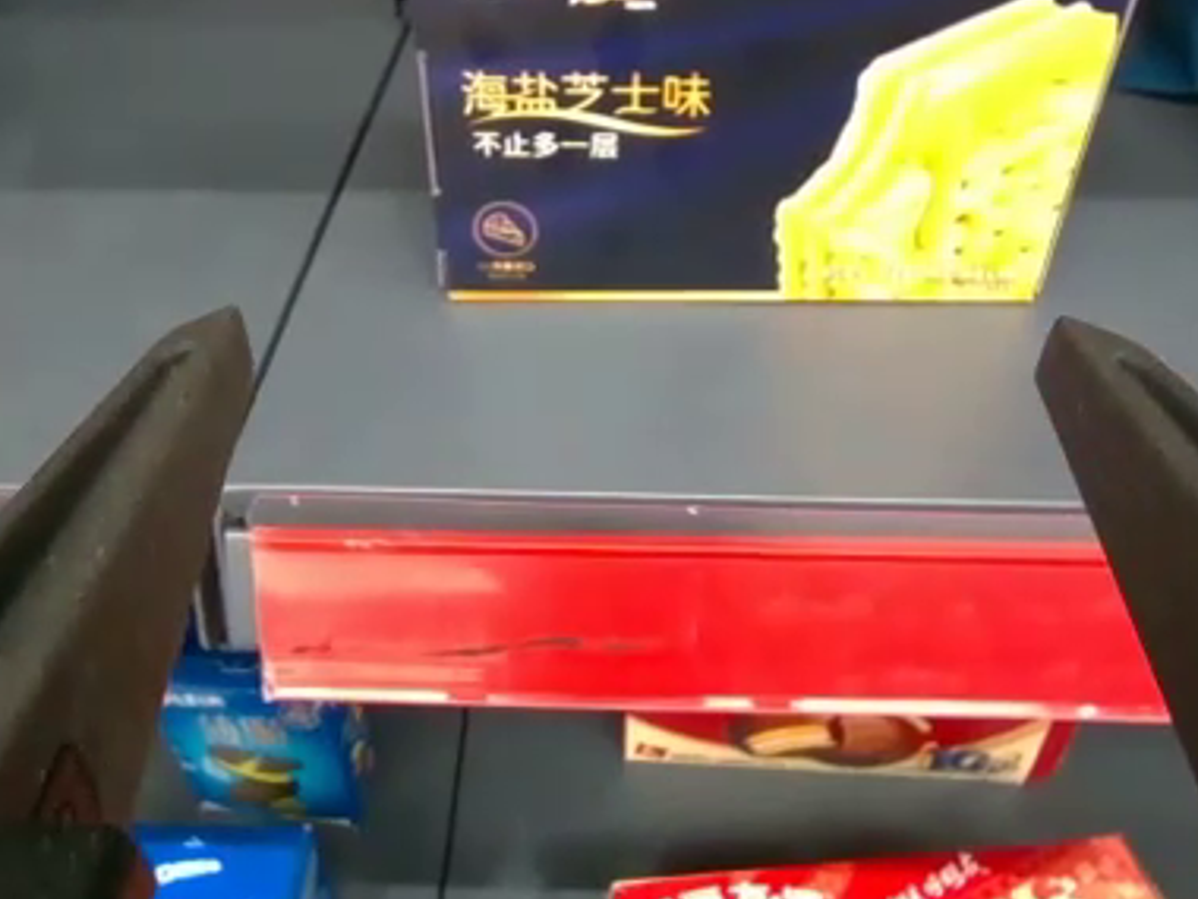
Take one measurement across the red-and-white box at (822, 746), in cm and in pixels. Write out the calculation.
Real size: about 26.3 cm
Opposite edges: (625, 741), (1063, 753)
Apparent size = sqrt((1063 - 625)^2 + (753 - 741)^2) = 438 px
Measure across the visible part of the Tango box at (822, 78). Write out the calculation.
Real size: about 16.9 cm
Opposite edges: (424, 78), (1108, 78)
Apparent size = 1108 - 424 = 684 px
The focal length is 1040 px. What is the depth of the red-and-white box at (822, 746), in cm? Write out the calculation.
Depth = focal length * real size / apparent size = 1040 * 26.3 / 438 = 62.4 cm
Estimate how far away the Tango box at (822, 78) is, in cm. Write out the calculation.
Depth = focal length * real size / apparent size = 1040 * 16.9 / 684 = 25.7 cm
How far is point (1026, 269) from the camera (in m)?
0.291
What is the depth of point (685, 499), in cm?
23.6
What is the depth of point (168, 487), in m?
0.100
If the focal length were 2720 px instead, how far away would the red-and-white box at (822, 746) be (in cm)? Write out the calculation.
Depth = focal length * real size / apparent size = 2720 * 26.3 / 438 = 163.3 cm
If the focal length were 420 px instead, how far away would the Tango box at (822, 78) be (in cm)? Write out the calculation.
Depth = focal length * real size / apparent size = 420 * 16.9 / 684 = 10.4 cm
